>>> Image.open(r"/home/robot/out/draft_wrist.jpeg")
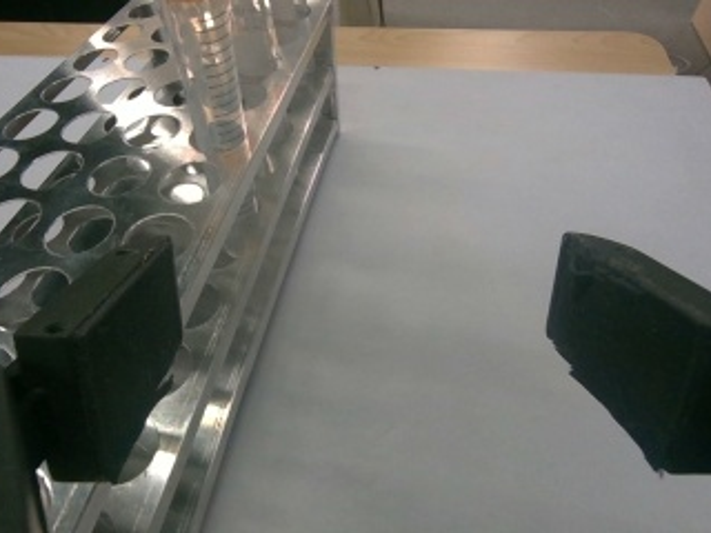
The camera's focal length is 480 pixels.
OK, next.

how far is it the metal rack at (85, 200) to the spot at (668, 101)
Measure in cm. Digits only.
31
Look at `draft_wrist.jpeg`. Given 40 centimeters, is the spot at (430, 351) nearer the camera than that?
yes
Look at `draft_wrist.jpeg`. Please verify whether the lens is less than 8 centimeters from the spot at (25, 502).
yes
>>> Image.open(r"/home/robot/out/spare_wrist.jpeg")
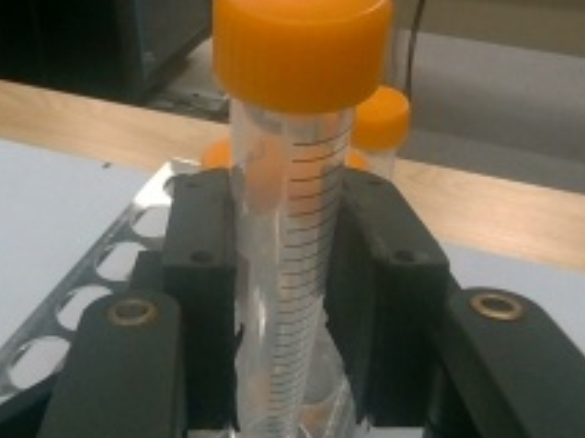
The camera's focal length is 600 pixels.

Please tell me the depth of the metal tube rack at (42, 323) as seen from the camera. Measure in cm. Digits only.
18
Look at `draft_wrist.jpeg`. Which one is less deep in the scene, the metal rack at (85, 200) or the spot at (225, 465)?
metal rack at (85, 200)
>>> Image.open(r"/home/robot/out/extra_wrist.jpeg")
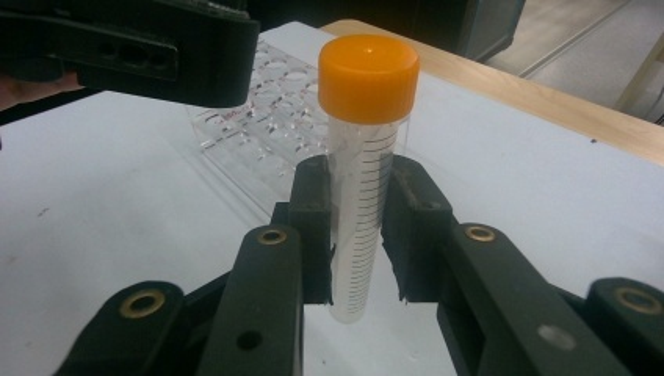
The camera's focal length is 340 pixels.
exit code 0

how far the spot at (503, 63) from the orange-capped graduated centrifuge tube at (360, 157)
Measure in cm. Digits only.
210
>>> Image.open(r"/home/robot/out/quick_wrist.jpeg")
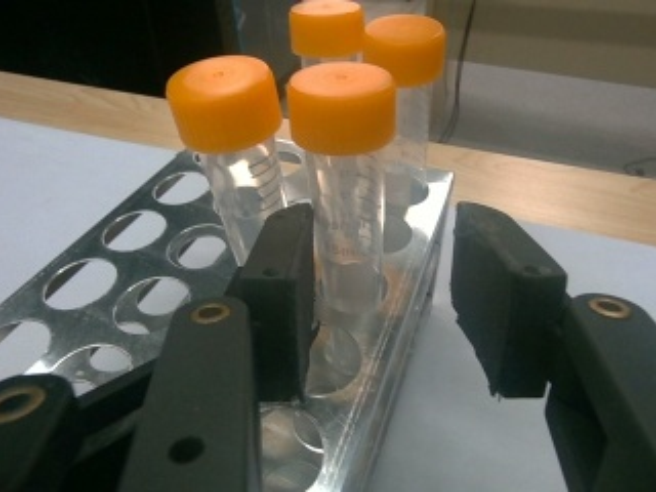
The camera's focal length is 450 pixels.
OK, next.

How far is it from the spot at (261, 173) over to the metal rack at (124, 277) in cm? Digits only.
6
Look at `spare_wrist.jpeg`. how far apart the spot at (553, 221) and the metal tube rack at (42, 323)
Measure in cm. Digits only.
31
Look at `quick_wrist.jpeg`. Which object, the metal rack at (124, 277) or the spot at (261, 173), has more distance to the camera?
metal rack at (124, 277)
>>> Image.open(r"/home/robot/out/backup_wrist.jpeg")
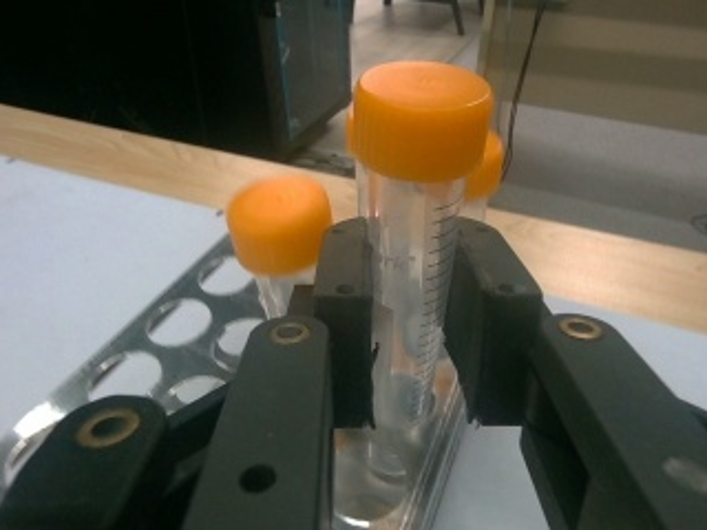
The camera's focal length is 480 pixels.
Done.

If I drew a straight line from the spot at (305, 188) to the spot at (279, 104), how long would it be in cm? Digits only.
151
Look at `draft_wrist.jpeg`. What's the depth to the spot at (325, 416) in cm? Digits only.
17
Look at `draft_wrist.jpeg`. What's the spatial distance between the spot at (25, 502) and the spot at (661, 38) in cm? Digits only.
217
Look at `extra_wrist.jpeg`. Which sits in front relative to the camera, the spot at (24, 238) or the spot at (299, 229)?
spot at (299, 229)
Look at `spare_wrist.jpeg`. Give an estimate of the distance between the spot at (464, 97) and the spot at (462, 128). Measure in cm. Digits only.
20
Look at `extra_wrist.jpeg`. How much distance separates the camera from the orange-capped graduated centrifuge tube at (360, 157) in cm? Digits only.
7
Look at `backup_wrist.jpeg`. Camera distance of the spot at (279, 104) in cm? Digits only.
150
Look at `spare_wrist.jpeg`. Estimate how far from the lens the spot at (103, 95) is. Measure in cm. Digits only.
154
